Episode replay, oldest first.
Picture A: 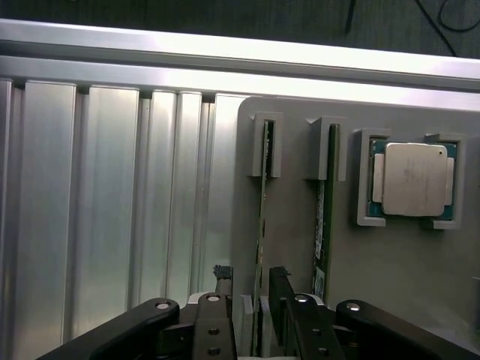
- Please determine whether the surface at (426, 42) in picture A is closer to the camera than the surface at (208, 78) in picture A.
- nope
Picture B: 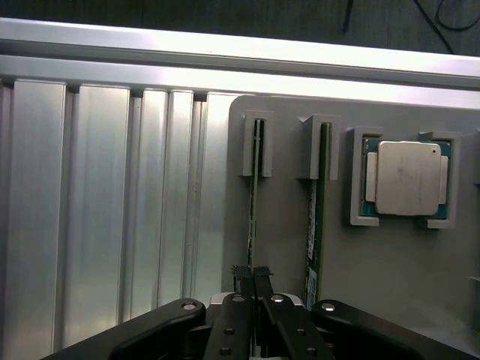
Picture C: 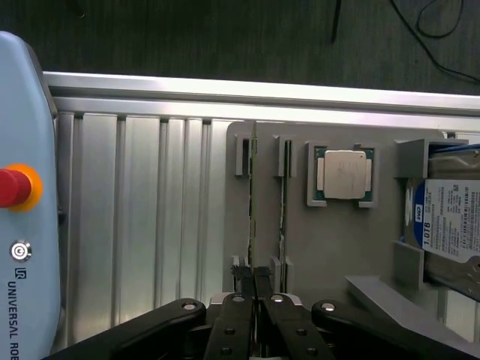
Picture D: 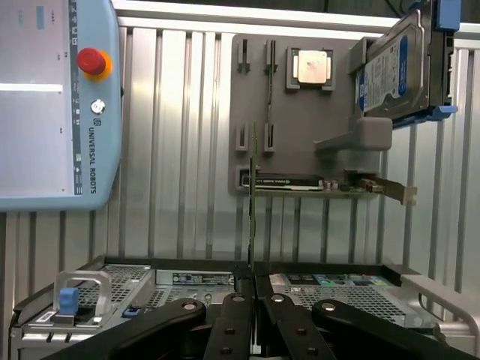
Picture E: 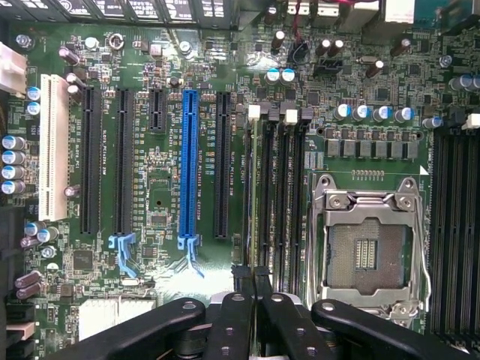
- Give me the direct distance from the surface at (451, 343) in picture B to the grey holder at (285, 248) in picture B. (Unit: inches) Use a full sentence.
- The grey holder at (285, 248) in picture B lies at a distance from the surface at (451, 343) in picture B of about 4.8 inches.
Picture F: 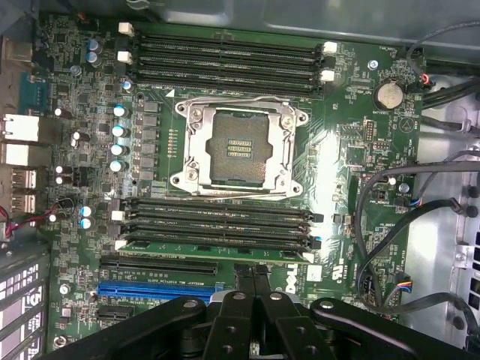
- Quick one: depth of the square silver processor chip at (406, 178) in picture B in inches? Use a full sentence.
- The distance between the lens and the square silver processor chip at (406, 178) in picture B is 6.7 inches.
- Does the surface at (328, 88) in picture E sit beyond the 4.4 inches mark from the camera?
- yep
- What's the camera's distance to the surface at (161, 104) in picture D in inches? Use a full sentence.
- The depth of the surface at (161, 104) in picture D is 15.6 inches.
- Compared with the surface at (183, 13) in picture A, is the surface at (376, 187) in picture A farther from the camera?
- nope
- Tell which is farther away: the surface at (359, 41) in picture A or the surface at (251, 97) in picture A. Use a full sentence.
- Of the surface at (359, 41) in picture A and the surface at (251, 97) in picture A, the more remote from the camera is the surface at (359, 41) in picture A.
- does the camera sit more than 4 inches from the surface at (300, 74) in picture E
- yep
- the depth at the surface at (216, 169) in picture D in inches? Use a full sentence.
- The depth of the surface at (216, 169) in picture D is 15.8 inches.
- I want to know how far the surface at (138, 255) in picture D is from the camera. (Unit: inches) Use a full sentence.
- The surface at (138, 255) in picture D is at a depth of 15.7 inches.
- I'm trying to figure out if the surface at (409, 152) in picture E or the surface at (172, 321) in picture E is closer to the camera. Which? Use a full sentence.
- The surface at (409, 152) in picture E and the surface at (172, 321) in picture E differ in depth, and the closer of them is the surface at (172, 321) in picture E.
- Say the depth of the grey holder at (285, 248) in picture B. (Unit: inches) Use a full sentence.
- Looking through the camera, the grey holder at (285, 248) in picture B is about 7.1 inches away.
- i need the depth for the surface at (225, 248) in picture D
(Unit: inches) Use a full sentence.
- Along the camera's viewing axis, the surface at (225, 248) in picture D is 16.0 inches out.
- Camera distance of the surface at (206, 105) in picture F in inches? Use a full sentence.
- The estimated depth of the surface at (206, 105) in picture F from the camera is 8.9 inches.
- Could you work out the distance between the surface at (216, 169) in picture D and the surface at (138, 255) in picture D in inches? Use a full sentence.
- The direct distance between the surface at (216, 169) in picture D and the surface at (138, 255) in picture D works out to 6.2 inches.
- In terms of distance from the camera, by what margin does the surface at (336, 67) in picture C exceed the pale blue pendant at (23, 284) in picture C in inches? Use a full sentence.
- Along the optical axis, the surface at (336, 67) in picture C lies beyond the pale blue pendant at (23, 284) in picture C by 36.2 inches.
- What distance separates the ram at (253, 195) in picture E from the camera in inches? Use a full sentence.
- Looking through the camera, the ram at (253, 195) in picture E is about 7.5 inches away.
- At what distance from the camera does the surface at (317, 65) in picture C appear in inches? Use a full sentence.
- The camera is separated from the surface at (317, 65) in picture C by 45.1 inches.
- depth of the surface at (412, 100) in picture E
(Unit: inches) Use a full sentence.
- The surface at (412, 100) in picture E sits 7.6 inches from the camera.
